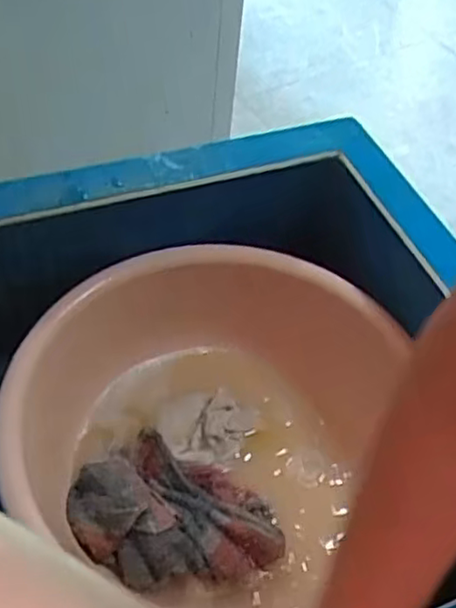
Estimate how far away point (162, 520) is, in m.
0.590
